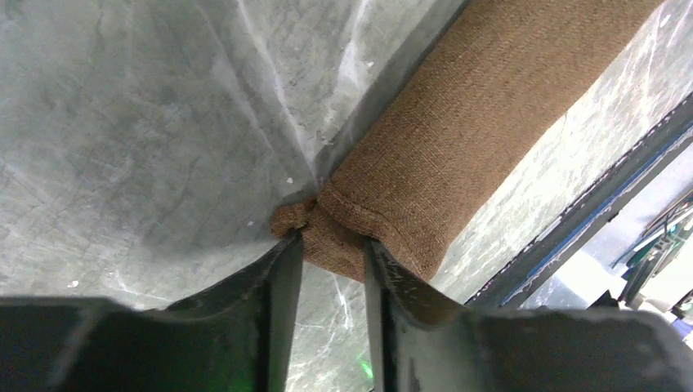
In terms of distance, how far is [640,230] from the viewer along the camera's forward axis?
571 millimetres

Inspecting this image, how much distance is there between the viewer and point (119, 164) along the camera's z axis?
0.101 m

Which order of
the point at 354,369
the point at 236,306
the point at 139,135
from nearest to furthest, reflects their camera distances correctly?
1. the point at 236,306
2. the point at 139,135
3. the point at 354,369

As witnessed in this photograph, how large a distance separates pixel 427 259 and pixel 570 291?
19.71 inches

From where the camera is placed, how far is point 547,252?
1.159 ft

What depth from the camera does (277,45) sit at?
0.106m

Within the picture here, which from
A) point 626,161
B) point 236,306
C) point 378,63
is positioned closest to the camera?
point 236,306

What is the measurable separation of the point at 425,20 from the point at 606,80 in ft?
0.560

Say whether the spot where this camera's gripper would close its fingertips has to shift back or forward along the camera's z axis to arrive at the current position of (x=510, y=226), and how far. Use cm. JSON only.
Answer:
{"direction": "forward", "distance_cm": 12.7}

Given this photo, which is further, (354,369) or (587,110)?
(354,369)

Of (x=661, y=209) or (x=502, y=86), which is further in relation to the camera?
(x=661, y=209)

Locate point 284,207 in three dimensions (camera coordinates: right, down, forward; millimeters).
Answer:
(-24, 4, 142)

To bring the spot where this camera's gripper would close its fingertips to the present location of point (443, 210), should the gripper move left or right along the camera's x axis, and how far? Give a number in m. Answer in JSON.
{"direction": "right", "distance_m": 0.047}

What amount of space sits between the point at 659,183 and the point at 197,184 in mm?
557

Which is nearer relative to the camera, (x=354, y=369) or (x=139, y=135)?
(x=139, y=135)

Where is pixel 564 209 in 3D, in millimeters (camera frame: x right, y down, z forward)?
(200, 10, 320)

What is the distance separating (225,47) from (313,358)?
7.65 inches

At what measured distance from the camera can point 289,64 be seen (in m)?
0.111

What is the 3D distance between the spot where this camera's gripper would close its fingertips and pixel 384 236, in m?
0.023

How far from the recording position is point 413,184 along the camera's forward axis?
0.454 ft

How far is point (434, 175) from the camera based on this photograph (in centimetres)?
14.0

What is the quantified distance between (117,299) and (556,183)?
0.294 meters

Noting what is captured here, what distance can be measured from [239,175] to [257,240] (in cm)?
3.3

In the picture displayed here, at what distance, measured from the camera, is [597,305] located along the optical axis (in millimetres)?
893

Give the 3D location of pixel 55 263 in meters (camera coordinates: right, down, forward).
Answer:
(-0.089, 0.020, 0.107)

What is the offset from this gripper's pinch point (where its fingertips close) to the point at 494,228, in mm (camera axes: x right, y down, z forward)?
(117, 5, 113)

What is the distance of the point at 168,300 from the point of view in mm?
138
